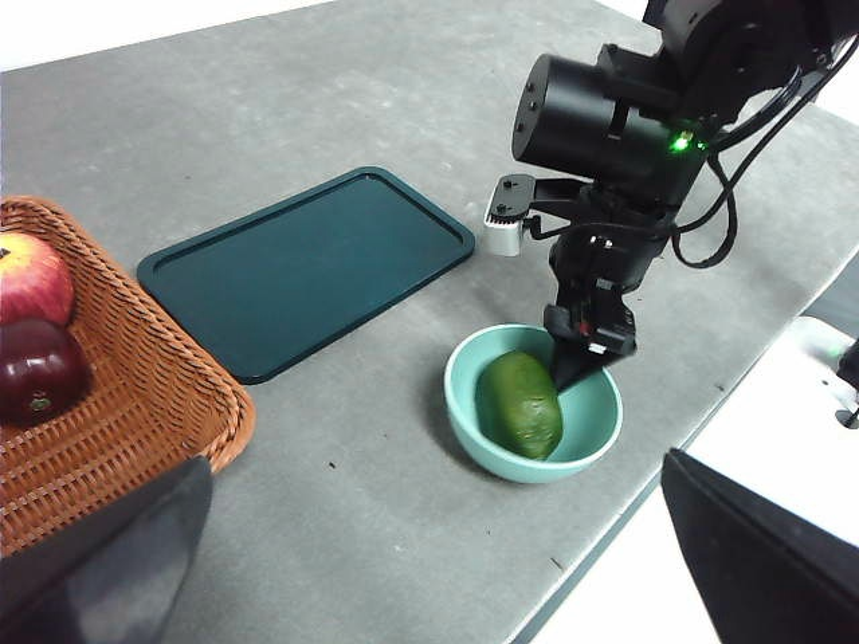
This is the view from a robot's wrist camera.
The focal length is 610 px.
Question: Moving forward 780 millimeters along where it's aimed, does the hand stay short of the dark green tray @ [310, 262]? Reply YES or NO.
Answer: NO

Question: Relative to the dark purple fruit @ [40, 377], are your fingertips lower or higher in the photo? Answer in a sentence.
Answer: In the photo, the fingertips appear lower than the dark purple fruit @ [40, 377].

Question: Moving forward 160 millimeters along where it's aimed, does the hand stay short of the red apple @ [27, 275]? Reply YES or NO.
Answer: YES

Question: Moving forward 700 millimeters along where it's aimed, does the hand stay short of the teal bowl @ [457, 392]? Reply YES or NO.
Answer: NO

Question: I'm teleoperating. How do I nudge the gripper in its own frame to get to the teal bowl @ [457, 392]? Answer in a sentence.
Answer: The hand-frame displacement from the fingertips to the teal bowl @ [457, 392] is 12 millimeters to the right, 131 millimeters down and 290 millimeters forward.

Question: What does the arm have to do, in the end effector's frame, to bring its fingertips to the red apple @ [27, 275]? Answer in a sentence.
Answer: The fingertips will meet the red apple @ [27, 275] after a gripper-frame move of 269 millimeters to the left, 40 millimeters down and 279 millimeters forward.

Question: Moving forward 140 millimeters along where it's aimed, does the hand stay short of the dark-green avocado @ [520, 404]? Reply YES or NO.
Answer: YES

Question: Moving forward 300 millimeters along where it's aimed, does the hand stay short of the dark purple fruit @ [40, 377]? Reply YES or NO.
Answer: NO

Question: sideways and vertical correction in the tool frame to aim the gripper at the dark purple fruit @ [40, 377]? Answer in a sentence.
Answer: To center the dark purple fruit @ [40, 377] on the tool axis, the gripper moves 242 millimeters to the left and 90 millimeters down.

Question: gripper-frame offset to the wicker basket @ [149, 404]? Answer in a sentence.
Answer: The TCP reaches the wicker basket @ [149, 404] after a tool-frame translation of 197 millimeters to the left, 126 millimeters down and 264 millimeters forward.

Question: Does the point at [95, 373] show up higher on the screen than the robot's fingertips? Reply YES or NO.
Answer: YES.

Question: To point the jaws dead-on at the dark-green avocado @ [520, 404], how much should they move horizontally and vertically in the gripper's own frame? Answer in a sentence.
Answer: The alignment correction needed for the dark-green avocado @ [520, 404] in the gripper frame is 53 millimeters to the right and 124 millimeters down.

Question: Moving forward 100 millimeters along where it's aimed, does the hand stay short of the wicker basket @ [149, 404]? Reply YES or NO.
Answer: YES

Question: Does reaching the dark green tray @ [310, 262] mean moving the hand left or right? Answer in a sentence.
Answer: The lateral correction needed for the dark green tray @ [310, 262] is to the left.

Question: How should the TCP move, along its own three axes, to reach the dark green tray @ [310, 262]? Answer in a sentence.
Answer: Measured from the fingertips in the gripper's own frame, the dark green tray @ [310, 262] lies 116 millimeters to the left, 69 millimeters down and 422 millimeters forward.

